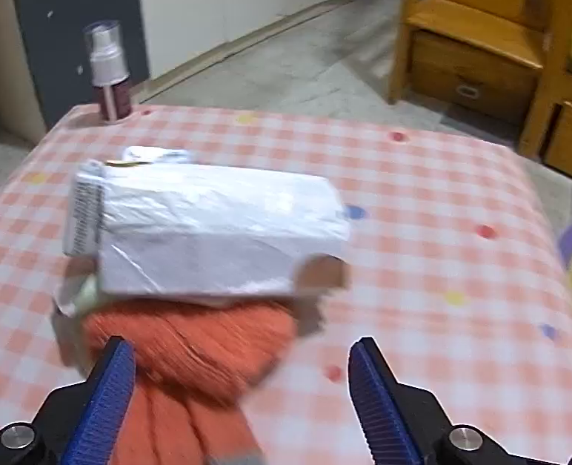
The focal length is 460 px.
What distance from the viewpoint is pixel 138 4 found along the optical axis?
109.8 cm

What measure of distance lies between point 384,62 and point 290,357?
158.2cm

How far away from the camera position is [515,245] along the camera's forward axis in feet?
0.989

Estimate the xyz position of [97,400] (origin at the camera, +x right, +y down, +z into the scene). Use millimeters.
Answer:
(-39, 35, 85)

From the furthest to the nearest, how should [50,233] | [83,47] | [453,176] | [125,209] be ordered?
[83,47], [453,176], [50,233], [125,209]

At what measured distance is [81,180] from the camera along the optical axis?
0.623 feet

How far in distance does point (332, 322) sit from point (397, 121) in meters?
1.135

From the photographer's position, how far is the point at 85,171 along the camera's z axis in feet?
0.631

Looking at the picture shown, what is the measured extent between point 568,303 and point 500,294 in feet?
0.209

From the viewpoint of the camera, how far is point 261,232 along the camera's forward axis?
212mm

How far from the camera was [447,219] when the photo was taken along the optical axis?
0.318 meters

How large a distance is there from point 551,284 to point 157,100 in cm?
126.1

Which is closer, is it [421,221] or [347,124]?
[421,221]

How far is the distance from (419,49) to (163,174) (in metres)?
1.289

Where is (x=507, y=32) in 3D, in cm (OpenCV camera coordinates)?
(69.2, -60.6, 118.9)

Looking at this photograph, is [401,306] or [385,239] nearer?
[401,306]

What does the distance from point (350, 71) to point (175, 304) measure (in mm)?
1471

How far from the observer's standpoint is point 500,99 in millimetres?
1252

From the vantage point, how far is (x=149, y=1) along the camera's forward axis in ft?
3.719

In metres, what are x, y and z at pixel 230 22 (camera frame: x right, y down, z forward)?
(-0.182, -0.740, 1.483)

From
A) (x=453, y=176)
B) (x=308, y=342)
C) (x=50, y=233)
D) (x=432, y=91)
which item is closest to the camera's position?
(x=308, y=342)

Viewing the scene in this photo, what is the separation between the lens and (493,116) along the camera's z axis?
1.305 metres
